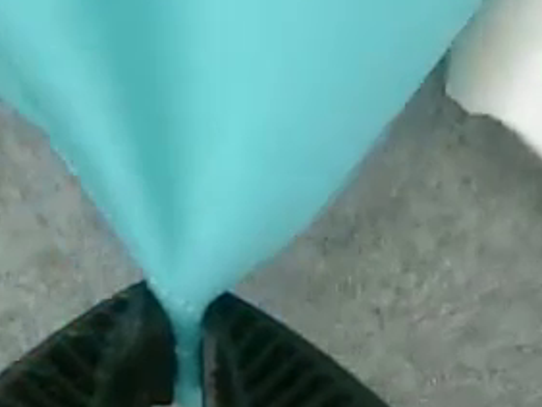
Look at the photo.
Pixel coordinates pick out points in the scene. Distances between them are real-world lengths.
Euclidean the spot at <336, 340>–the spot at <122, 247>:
67 mm.
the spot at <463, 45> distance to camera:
208 mm.
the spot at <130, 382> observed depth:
118 mm.
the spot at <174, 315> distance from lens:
134 mm.
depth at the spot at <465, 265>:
245 mm.
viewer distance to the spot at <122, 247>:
239 mm.
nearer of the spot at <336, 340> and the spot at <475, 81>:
The spot at <475, 81>.
